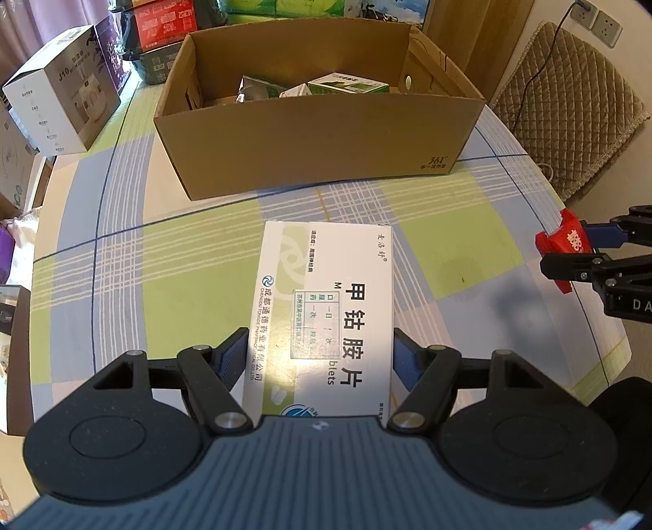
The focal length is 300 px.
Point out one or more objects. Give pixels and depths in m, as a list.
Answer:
- white cardboard medicine box (326, 301): 0.145 m

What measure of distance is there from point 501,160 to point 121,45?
0.68m

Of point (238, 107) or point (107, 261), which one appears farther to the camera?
point (107, 261)

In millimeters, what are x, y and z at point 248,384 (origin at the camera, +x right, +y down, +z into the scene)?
(-33, 59, 131)

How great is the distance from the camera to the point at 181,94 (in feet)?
0.93

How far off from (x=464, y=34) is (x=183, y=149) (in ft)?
2.81

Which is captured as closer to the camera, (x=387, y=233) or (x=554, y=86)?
(x=387, y=233)

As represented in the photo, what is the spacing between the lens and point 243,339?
0.14 metres

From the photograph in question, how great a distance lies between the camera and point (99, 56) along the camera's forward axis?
0.31 m

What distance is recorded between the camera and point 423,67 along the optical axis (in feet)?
1.17

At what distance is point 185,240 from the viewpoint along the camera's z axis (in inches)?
12.34

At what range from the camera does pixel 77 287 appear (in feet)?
0.91

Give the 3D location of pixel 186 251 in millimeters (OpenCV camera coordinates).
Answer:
(-145, -9, 308)

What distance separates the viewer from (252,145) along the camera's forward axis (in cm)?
27.6

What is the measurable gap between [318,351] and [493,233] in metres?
0.31

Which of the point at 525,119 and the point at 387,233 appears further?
the point at 525,119

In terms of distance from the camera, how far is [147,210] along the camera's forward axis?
1.077ft

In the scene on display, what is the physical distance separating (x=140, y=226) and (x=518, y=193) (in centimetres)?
51.7
